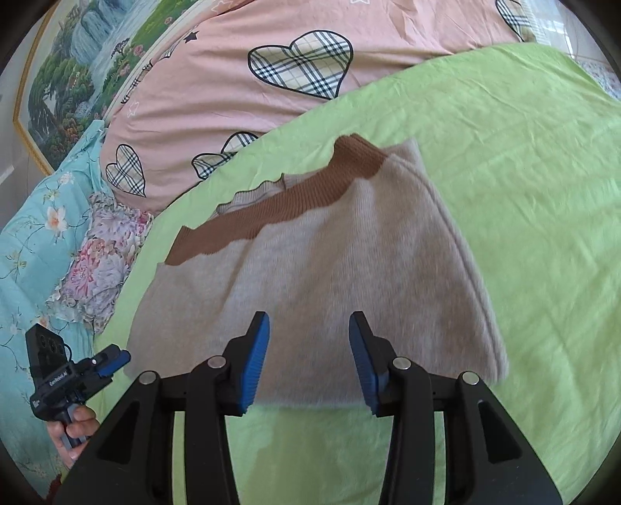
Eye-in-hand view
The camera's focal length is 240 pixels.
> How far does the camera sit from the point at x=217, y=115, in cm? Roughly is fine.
about 44 cm
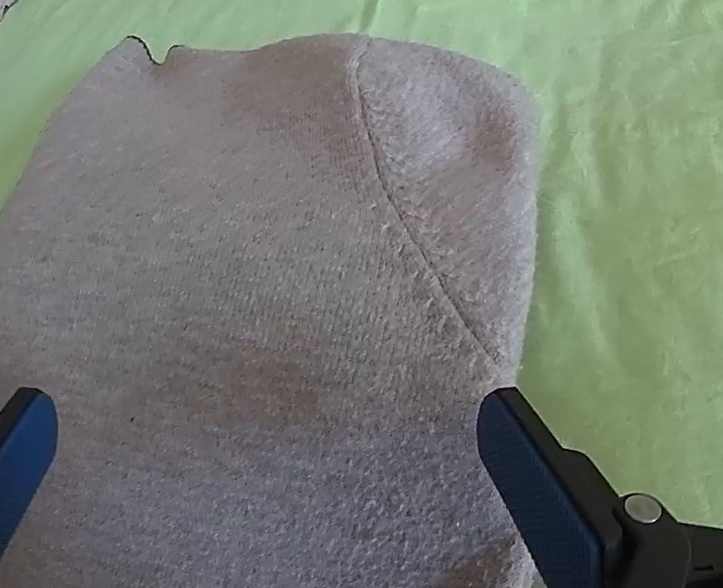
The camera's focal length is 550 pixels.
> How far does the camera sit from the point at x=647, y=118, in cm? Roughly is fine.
about 24 cm
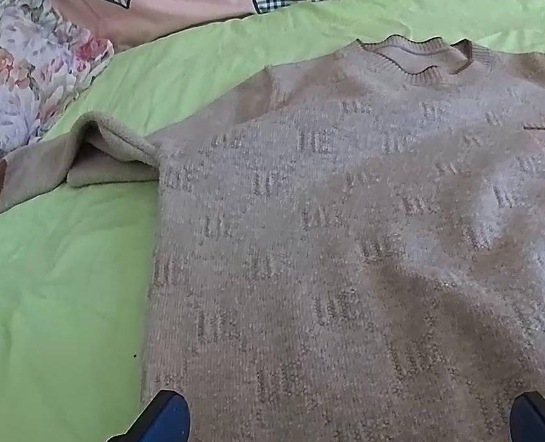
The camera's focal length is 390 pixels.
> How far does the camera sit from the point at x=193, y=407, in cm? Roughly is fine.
about 17 cm
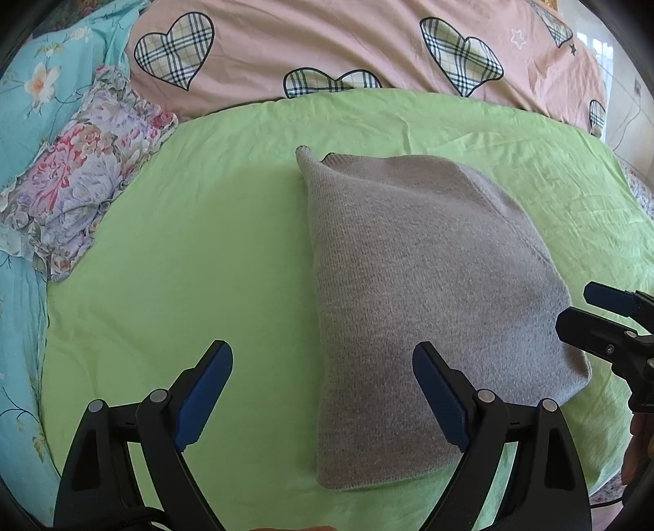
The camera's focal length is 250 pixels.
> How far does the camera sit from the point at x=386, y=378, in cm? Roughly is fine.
about 13 cm
